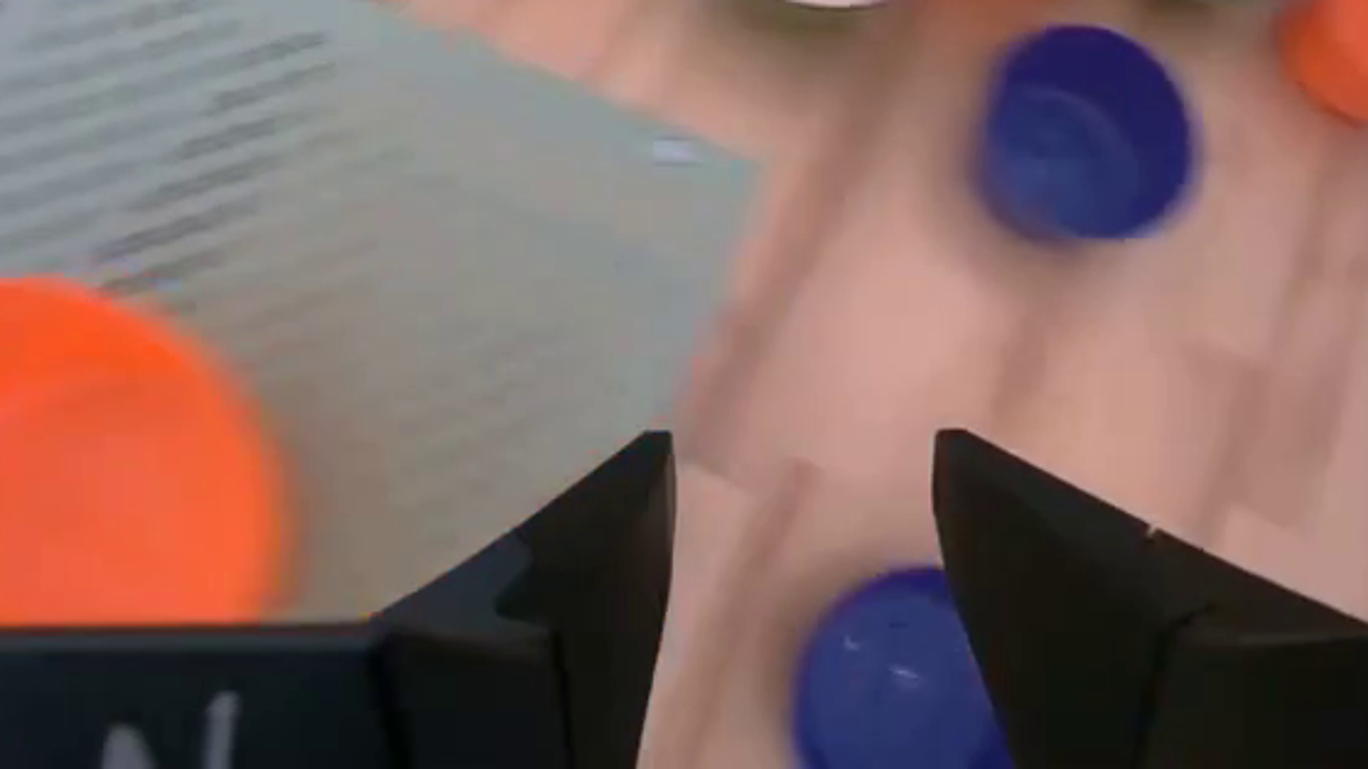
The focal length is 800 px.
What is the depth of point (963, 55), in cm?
44.8
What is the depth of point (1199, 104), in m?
0.464
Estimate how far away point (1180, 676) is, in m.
0.056
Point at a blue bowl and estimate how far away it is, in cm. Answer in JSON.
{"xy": [1089, 133], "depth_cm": 44.2}
